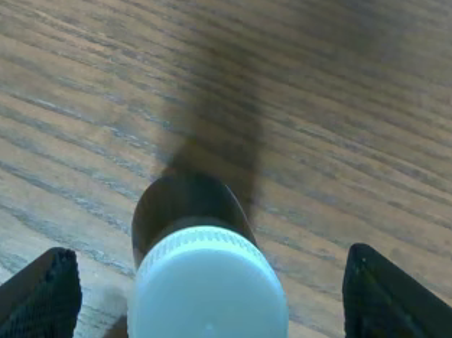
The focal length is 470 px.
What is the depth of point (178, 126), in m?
0.199
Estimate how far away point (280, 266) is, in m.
0.193
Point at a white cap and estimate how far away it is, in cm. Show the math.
Location: (207, 304)
Edge pixels: (133, 295), (283, 295)
Size in the image = 283 - 133 = 150 px
Real size: about 2.7 cm
Distance from the camera = focal length * real size / size in the image = 470 * 2.7 / 150 = 8.5 cm
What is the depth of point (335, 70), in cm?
20.5
